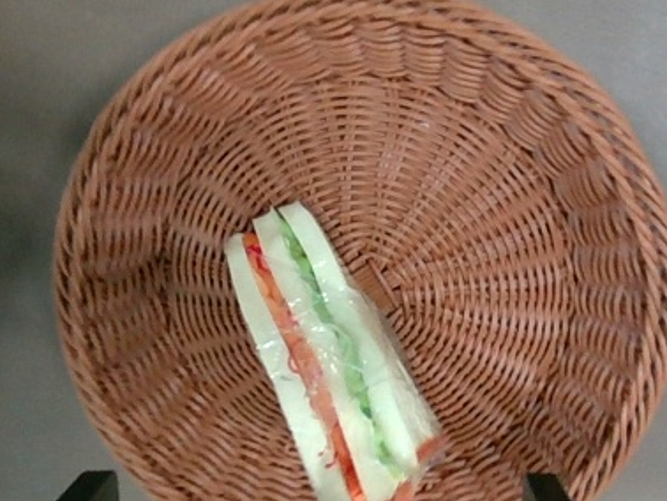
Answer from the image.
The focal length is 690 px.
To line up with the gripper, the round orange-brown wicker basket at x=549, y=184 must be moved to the left in this image.
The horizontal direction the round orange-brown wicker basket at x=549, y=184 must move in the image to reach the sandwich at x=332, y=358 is left.
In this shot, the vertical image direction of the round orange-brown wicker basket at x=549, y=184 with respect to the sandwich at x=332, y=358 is up.
